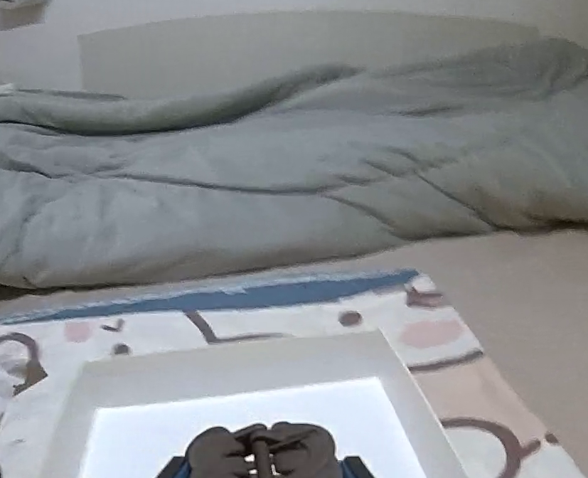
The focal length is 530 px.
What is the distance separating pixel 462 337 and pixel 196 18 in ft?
3.356

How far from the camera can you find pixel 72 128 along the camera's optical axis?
983mm

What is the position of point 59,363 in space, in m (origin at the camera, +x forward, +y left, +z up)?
(0.506, 0.247, -0.123)

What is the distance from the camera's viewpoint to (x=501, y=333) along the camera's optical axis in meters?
0.550

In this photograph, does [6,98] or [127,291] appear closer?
[127,291]

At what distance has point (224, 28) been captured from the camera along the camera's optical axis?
1.206 m

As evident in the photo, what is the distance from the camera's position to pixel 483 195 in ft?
2.677

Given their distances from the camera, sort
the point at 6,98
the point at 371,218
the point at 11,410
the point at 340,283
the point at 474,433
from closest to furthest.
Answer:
the point at 474,433, the point at 11,410, the point at 340,283, the point at 371,218, the point at 6,98

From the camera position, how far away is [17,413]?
0.440 metres

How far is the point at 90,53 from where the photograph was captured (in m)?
1.187

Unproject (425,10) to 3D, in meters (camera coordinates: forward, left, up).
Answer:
(1.256, -0.337, 0.602)

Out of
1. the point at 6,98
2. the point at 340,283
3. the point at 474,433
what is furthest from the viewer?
the point at 6,98

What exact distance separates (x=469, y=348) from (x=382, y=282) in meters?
0.203

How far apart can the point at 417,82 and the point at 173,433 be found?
89.6 centimetres

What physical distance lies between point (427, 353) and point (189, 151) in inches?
20.96

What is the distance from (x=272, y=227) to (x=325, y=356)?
1.091 feet

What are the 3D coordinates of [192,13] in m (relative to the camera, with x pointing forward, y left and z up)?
(1.200, 0.237, 0.559)

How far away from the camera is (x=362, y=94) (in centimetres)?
105.7

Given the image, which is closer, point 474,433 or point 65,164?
point 474,433

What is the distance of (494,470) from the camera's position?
33.4cm

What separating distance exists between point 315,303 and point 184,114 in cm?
58.4

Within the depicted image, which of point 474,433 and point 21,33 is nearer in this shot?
point 474,433

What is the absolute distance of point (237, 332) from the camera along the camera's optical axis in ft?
1.835
